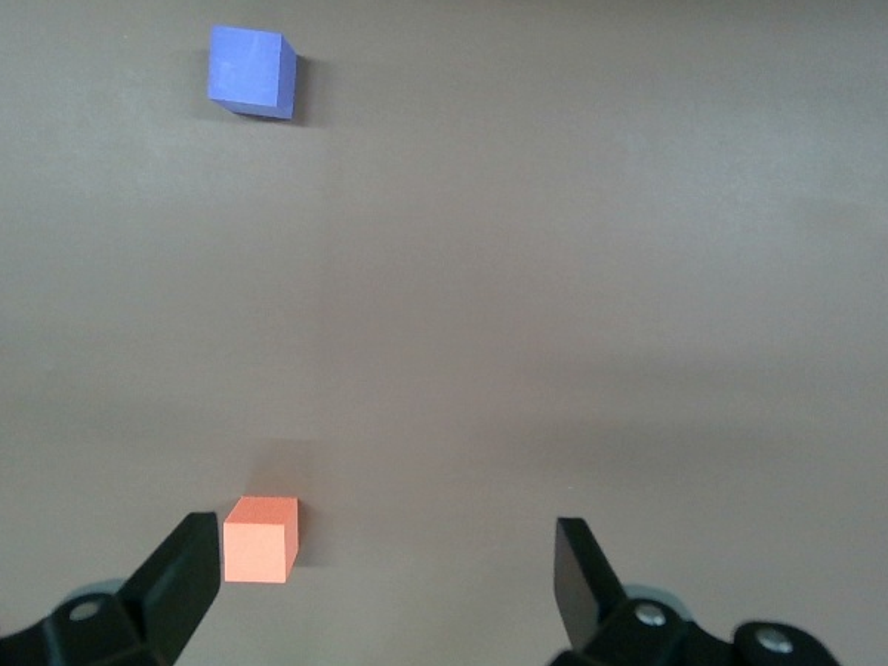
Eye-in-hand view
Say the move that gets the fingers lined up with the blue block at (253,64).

left: 13.5 centimeters, then up: 23.7 centimeters

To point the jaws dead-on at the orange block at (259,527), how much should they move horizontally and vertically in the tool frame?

left: 15.2 centimeters, then down: 18.8 centimeters

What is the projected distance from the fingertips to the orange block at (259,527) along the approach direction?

37.5 centimeters

